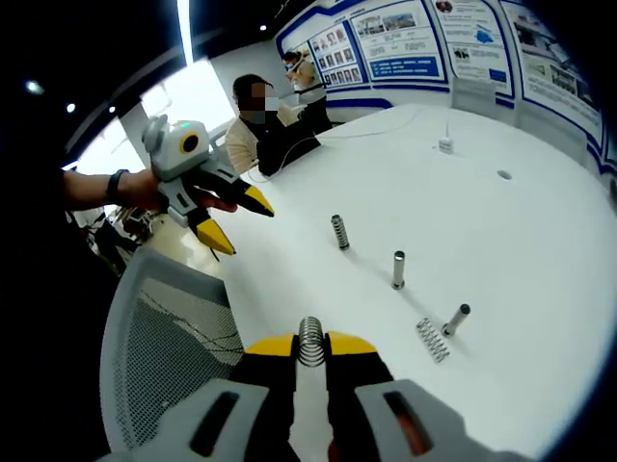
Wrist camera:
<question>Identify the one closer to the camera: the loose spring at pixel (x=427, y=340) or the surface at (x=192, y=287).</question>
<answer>The loose spring at pixel (x=427, y=340)</answer>
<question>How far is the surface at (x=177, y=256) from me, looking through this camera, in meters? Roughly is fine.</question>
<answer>2.03 meters</answer>
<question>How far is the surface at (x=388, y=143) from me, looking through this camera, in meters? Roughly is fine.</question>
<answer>0.52 meters</answer>
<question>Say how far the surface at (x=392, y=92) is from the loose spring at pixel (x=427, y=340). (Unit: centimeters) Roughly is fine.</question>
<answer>285 centimeters</answer>
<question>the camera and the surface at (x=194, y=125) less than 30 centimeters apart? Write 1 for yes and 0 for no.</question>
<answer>1</answer>
